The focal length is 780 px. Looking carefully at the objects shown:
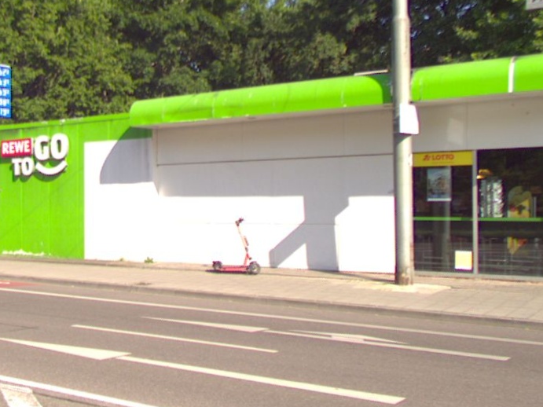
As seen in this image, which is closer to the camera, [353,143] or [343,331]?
[343,331]

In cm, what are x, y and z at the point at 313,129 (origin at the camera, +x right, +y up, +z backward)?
(86, 156, -1764)

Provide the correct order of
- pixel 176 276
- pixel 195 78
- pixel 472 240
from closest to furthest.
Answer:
pixel 472 240 → pixel 176 276 → pixel 195 78

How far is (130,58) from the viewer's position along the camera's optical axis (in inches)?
1443

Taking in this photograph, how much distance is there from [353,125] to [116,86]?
58.5ft

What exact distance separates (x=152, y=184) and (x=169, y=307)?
23.2 ft

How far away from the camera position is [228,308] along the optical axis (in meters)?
13.2

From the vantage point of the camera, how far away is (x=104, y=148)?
66.0ft

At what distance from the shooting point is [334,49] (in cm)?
3546

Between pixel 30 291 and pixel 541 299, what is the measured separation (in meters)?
8.92

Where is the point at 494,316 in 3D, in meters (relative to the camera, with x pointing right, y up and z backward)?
(3.18, -1.61, -12.61)

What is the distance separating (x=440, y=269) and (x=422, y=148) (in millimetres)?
2349

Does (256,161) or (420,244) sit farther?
(256,161)

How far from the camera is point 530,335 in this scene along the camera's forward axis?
10.9m

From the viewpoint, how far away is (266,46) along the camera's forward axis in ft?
176

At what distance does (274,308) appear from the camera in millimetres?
13510

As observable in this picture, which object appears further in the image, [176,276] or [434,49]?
[434,49]

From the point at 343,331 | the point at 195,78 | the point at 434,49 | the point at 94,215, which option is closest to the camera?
the point at 343,331

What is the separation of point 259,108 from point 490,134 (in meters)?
4.41

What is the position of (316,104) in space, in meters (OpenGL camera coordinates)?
(0.84, 1.94, -16.34)

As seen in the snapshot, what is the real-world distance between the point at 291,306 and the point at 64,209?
9244 millimetres

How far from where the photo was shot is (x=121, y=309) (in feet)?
39.5

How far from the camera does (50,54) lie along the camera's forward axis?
1221 inches
